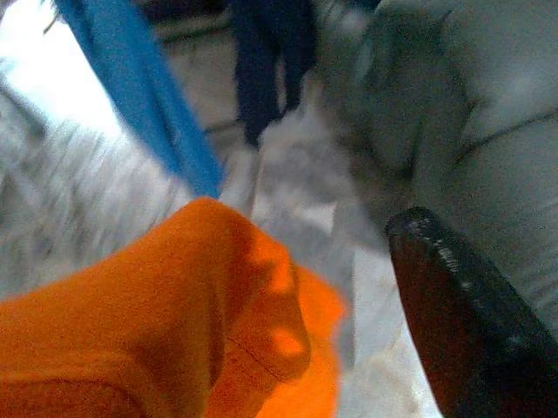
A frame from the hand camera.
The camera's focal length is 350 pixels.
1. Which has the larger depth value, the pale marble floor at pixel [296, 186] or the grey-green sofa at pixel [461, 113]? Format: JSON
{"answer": "pale marble floor"}
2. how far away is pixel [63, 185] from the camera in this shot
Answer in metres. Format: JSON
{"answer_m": 1.22}
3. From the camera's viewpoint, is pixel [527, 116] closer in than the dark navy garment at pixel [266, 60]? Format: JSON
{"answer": true}
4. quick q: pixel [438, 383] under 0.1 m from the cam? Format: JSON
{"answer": true}
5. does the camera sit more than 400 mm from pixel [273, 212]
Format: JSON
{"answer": true}
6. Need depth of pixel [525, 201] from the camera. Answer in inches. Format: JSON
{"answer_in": 21}
